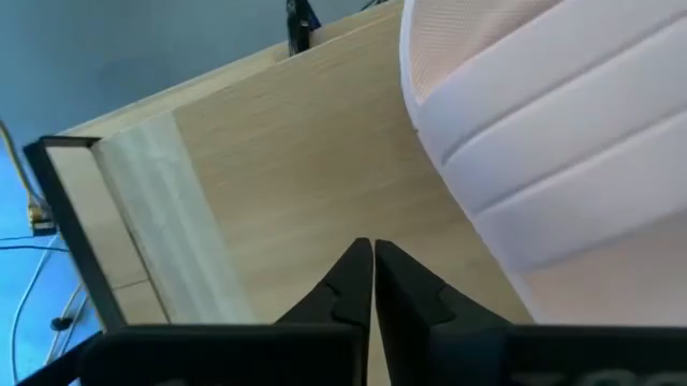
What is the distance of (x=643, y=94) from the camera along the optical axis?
0.089 metres

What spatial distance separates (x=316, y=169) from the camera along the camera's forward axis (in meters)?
0.181

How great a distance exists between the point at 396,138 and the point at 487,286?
0.088 m

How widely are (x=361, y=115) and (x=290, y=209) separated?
6.2 cm

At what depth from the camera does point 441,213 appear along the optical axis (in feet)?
0.573

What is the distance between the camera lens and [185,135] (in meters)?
0.185

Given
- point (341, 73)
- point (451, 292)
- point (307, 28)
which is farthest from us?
point (307, 28)

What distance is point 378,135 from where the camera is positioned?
0.174 m

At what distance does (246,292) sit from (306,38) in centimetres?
19.2

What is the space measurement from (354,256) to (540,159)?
59 millimetres

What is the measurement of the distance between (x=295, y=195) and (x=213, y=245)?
0.057m

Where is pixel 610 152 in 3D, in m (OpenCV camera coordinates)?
(0.071, -0.012, 0.092)

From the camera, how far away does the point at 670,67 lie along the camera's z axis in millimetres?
86

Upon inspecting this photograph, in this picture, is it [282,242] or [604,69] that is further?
[282,242]

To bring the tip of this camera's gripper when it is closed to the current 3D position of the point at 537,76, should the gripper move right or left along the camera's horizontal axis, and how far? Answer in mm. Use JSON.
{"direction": "right", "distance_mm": 42}

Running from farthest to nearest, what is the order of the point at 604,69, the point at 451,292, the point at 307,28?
the point at 307,28, the point at 604,69, the point at 451,292

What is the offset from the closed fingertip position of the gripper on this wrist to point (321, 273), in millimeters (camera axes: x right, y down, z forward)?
(-23, 23, 79)

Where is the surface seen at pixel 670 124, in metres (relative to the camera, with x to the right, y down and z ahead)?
(0.083, -0.018, 0.088)

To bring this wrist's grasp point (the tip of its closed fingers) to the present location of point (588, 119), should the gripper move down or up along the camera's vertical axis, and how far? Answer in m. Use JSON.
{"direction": "up", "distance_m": 0.040}

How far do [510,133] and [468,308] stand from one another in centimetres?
5.7

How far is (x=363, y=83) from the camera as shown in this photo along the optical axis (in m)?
0.171

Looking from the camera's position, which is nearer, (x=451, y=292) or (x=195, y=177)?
(x=451, y=292)

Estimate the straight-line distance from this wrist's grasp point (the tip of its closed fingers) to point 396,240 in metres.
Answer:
0.073

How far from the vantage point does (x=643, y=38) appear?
8.7 cm

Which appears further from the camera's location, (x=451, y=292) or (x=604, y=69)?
(x=604, y=69)

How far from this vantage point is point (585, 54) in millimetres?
91

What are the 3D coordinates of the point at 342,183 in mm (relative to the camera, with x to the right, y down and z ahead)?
(-2, -6, 180)
